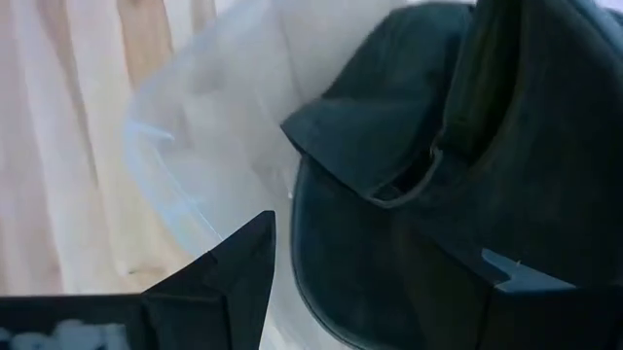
From the lens, pixel x=312, y=48 is about 29 centimeters away.
The photo places pixel x=19, y=32 at a depth of 29 centimeters.
Pixel x=218, y=40 has a depth from the camera of 29 centimeters.
